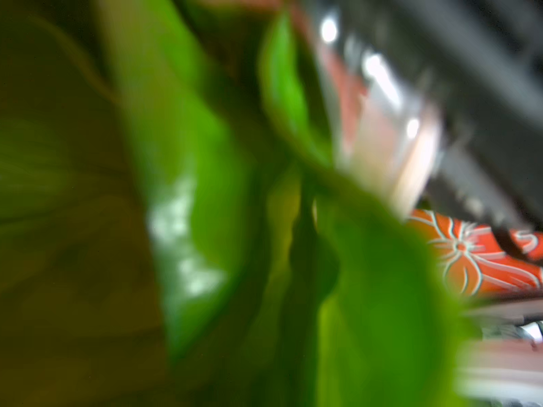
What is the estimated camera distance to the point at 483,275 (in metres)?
0.499

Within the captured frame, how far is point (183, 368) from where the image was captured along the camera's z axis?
6.7 cm

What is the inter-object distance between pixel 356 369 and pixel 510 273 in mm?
625

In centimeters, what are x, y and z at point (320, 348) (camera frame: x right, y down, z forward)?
(1.8, 4.9, 8.4)

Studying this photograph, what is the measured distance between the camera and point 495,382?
11.25 inches

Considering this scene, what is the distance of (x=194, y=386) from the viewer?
68 mm

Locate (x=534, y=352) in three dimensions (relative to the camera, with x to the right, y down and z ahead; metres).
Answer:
(0.324, 0.173, 0.294)

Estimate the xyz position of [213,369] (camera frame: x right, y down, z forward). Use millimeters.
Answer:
(-16, 44, 65)

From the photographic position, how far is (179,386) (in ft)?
0.202

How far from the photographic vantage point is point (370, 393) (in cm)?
6.9

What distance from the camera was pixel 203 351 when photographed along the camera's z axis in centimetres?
7.4

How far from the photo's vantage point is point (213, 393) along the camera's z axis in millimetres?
62

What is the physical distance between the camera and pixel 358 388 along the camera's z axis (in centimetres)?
7.0
